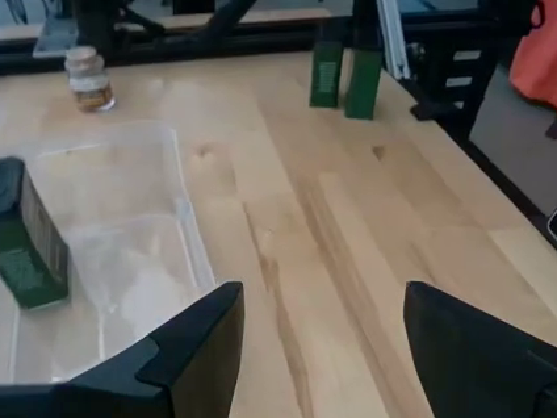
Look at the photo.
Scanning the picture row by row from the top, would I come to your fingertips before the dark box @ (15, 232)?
no
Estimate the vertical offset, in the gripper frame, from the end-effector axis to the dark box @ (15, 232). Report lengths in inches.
down by 1.0
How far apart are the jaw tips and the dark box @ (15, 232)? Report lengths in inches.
8.2
